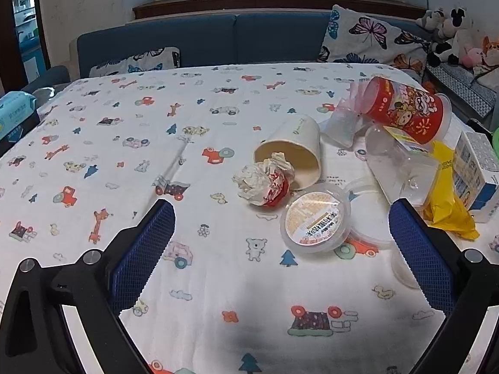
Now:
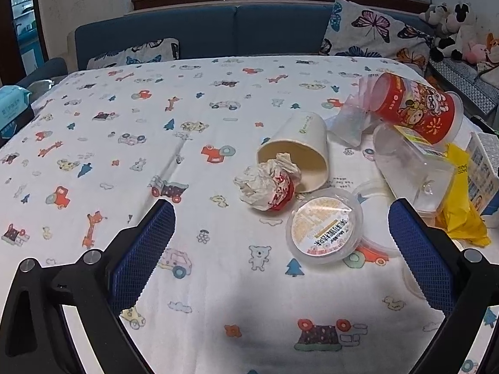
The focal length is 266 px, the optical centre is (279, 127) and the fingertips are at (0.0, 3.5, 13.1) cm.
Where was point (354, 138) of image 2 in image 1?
[346, 139]
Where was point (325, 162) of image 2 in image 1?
[317, 161]
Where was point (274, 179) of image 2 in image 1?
[269, 176]
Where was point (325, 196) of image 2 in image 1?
[317, 191]
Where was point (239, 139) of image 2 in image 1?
[238, 142]
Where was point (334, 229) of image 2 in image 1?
[325, 221]
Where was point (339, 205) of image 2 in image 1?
[329, 199]
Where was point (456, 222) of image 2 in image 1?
[442, 214]
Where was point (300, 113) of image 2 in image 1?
[295, 117]
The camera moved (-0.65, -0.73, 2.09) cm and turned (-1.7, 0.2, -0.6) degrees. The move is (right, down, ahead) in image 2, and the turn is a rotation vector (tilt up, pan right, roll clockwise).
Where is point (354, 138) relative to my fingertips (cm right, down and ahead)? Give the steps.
Match in image 1: (346, 139)
Lens distortion: small
Corrected for the turn = (346, 139) rotated by (1.7, -0.2, 0.6) degrees = (345, 132)
Shift in x = 345 - 354 = -9 px, too small to triangulate
Depth by eye ≈ 33.6 cm
Right of the camera ≈ 9.8 cm
Down from the camera ≈ 1.4 cm
Offset = (right, down, depth) - fingertips = (9.8, 1.4, 33.6) - (0.0, 3.5, 13.1) = (9.8, -2.1, 20.5) cm
Would closing now pinch that exact spot? no
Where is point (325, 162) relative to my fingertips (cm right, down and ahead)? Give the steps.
Match in image 1: (317, 161)
Lens distortion: small
Corrected for the turn = (317, 161) rotated by (1.7, -0.2, 0.6) degrees = (316, 153)
Shift in x = 316 - 325 = -9 px, too small to triangulate
Depth by eye ≈ 25.8 cm
Right of the camera = (x - centre x) × depth / focal length = (325 - 279) × 25.8 / 266 = 4.5 cm
Down from the camera = (y - centre y) × depth / focal length = (162 - 127) × 25.8 / 266 = 3.4 cm
Offset = (right, down, depth) - fingertips = (4.5, 3.4, 25.8) - (0.0, 3.5, 13.1) = (4.5, -0.1, 12.7) cm
Would closing now pinch that exact spot? no
